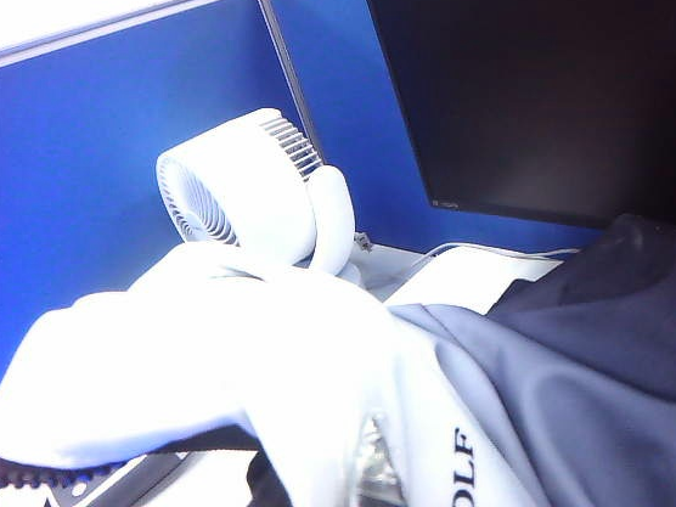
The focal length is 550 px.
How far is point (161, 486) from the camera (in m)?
0.588
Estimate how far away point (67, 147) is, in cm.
73.3
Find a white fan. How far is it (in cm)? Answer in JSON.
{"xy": [248, 184], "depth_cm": 64.7}
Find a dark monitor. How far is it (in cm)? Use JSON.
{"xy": [580, 68], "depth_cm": 39.7}
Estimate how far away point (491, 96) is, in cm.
46.0
